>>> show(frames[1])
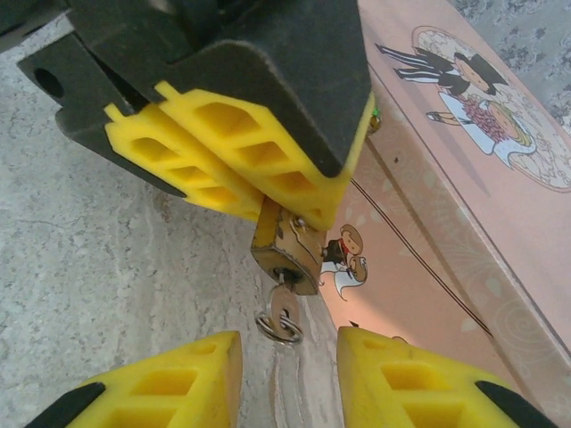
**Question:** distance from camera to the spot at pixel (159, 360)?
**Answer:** 7.4 cm

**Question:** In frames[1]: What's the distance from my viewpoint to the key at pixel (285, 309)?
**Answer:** 9.7 cm

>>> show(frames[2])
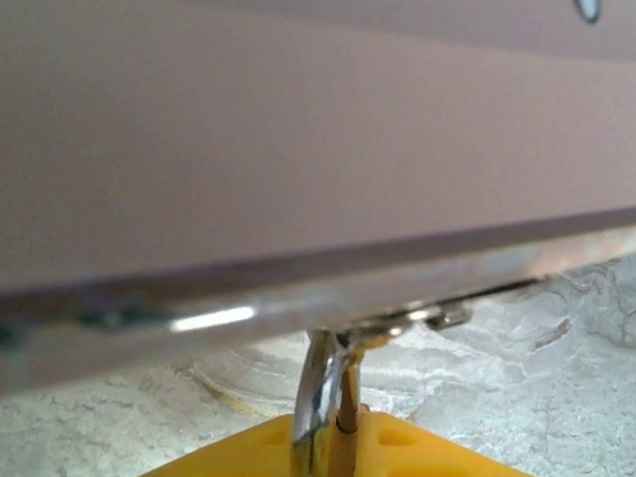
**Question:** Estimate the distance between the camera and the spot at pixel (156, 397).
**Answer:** 12.0 cm

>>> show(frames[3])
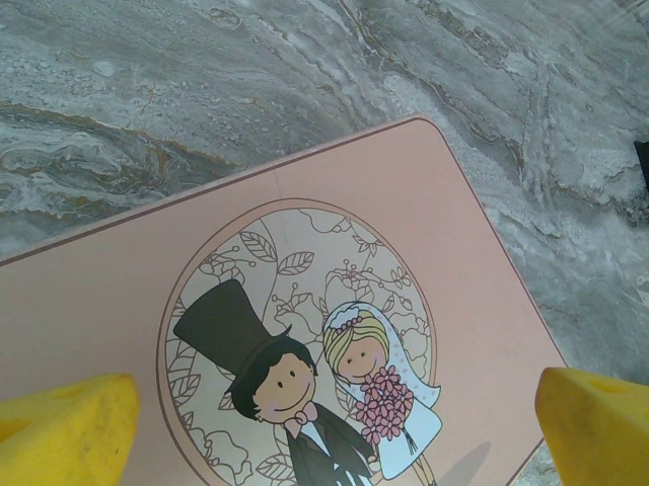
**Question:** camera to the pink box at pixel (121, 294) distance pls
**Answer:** 13.0 cm

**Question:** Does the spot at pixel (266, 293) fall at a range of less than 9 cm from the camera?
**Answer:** no

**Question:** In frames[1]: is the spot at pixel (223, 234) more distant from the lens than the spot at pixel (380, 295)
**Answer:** yes

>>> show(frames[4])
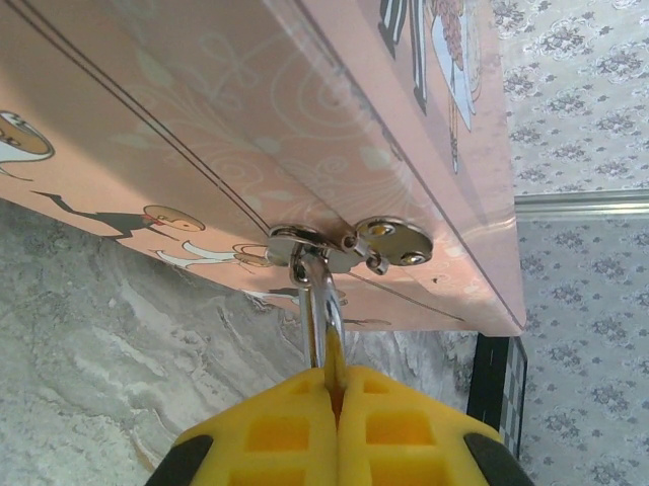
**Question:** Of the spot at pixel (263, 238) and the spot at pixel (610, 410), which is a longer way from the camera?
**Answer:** the spot at pixel (610, 410)

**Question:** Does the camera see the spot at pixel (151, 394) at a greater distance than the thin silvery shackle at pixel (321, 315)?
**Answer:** yes

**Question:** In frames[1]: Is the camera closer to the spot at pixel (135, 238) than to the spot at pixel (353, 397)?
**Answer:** no

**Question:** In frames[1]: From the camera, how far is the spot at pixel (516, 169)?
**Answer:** 14.7 cm

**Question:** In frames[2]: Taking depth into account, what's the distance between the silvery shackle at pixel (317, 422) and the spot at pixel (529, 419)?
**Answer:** 15.3 cm

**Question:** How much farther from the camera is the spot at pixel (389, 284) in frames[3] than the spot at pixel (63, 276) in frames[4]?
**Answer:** 6.1 cm

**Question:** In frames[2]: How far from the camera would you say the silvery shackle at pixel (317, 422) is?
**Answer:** 7.2 cm

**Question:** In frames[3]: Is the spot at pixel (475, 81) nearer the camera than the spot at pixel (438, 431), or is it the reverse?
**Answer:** the spot at pixel (438, 431)

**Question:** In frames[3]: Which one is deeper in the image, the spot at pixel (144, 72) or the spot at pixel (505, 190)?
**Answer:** the spot at pixel (505, 190)

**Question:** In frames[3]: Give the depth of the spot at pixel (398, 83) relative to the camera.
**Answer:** 34.0 cm

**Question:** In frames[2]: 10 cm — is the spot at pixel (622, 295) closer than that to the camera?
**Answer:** no

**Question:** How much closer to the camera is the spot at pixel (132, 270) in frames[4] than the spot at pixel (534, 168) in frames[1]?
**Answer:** 2.3 cm

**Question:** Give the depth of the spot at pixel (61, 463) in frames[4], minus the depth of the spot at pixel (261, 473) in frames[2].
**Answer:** 4.8 cm

